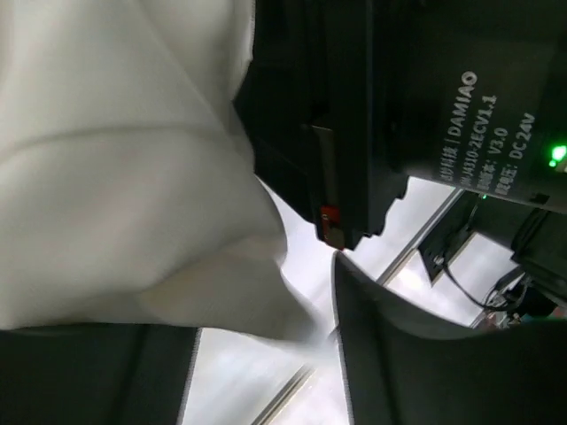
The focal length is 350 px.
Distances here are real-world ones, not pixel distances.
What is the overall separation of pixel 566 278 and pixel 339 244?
1.056 feet

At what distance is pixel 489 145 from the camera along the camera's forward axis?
0.079 m

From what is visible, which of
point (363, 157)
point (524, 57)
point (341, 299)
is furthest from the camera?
point (341, 299)

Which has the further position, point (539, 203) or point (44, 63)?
point (44, 63)

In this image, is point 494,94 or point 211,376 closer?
point 494,94

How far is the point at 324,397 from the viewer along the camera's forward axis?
0.433m

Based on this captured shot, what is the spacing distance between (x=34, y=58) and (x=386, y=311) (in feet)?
0.463

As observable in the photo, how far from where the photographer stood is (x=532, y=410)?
0.104 feet

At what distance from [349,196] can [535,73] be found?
0.166 feet

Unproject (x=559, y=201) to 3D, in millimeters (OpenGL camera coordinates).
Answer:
(65, 3, -81)

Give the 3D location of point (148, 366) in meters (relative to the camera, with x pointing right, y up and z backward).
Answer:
(-0.030, -0.034, -0.077)

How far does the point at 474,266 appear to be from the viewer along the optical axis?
559mm

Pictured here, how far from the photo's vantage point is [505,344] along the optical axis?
0.114 ft

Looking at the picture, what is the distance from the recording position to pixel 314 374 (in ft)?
1.250

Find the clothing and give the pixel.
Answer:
(115, 177)

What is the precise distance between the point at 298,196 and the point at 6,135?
0.108 m

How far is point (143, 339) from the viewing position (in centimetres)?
7.4

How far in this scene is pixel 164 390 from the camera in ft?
0.287
